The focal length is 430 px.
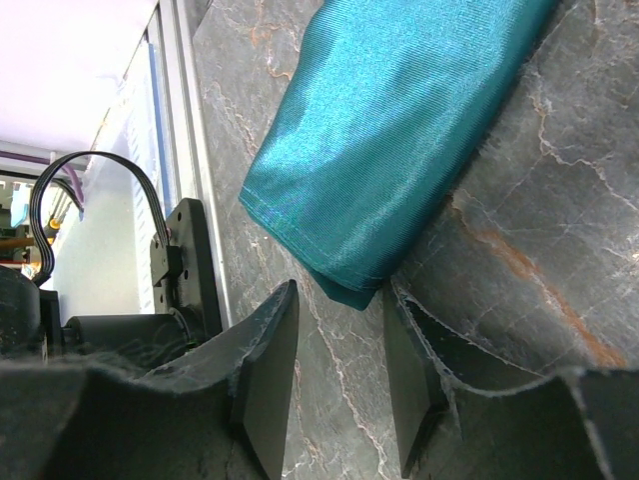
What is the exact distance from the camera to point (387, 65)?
0.14m

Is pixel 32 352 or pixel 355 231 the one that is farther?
pixel 32 352

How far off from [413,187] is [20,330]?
174 millimetres

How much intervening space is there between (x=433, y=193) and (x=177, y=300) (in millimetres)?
195

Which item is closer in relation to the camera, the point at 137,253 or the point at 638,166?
the point at 638,166

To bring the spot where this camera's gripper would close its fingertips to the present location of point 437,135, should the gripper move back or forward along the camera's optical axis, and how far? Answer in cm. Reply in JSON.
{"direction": "back", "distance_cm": 2.5}

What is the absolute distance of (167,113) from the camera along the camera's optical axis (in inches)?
13.45

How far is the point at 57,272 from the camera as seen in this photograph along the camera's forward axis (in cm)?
61.2

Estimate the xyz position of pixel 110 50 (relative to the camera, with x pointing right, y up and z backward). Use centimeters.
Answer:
(-19.9, 18.1, -42.4)

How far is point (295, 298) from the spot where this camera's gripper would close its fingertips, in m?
0.02

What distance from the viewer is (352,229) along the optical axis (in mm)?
138

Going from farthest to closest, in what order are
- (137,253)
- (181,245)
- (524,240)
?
(137,253) → (181,245) → (524,240)

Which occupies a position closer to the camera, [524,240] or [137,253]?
[524,240]

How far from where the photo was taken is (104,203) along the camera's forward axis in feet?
1.49

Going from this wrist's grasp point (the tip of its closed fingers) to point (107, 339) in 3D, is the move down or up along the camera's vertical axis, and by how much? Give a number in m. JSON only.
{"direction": "down", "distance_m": 0.032}

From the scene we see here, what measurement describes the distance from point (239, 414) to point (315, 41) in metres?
0.14

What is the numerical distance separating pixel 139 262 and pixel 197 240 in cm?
12.0

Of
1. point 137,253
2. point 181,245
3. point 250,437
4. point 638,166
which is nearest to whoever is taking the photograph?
point 250,437

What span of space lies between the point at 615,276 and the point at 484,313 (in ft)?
0.12

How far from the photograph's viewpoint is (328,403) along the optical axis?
0.17 meters

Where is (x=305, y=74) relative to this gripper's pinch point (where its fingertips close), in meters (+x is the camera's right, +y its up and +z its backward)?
(-0.013, 0.079, -0.014)

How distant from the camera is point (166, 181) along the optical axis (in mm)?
329

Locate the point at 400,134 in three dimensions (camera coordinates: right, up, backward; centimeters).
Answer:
(2.5, 3.2, -13.1)

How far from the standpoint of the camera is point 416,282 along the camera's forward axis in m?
0.14

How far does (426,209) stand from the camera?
13.2cm

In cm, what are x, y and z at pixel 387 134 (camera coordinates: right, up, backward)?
(2.2, 3.3, -13.4)

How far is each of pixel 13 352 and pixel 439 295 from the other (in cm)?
17.0
